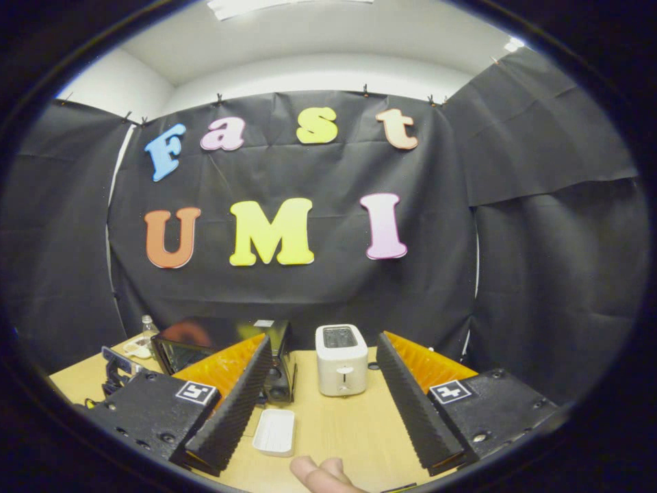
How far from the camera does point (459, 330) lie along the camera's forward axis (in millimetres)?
839

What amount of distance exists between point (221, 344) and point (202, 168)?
880 mm

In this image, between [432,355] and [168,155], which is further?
[168,155]

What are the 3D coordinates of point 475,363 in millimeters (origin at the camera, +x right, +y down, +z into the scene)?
(706, 609, 713)

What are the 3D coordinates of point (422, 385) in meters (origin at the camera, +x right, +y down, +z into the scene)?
(0.046, 0.073, 0.077)

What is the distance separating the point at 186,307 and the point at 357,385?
31.73 inches

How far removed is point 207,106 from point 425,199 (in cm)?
125.6

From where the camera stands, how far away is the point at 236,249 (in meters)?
0.86

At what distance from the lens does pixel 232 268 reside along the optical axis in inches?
33.44

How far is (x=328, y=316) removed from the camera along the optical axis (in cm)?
84.1

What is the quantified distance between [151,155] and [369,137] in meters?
1.13

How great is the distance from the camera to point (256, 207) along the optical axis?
2.886 ft

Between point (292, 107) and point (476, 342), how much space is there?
5.239 feet

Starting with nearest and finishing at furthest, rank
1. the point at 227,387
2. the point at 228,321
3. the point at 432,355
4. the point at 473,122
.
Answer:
the point at 227,387
the point at 432,355
the point at 228,321
the point at 473,122

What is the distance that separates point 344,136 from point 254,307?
0.95 metres

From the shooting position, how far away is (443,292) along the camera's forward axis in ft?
2.79

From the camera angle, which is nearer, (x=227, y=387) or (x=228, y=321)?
(x=227, y=387)

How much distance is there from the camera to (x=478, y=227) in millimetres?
820

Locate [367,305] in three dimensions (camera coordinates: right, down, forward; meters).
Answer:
(0.159, 0.267, 0.850)

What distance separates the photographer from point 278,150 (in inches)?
35.50

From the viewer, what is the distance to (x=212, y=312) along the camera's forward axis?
0.82 meters

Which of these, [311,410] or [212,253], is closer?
[311,410]

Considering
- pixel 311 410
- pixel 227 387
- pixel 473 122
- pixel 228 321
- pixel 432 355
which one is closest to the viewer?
pixel 227 387
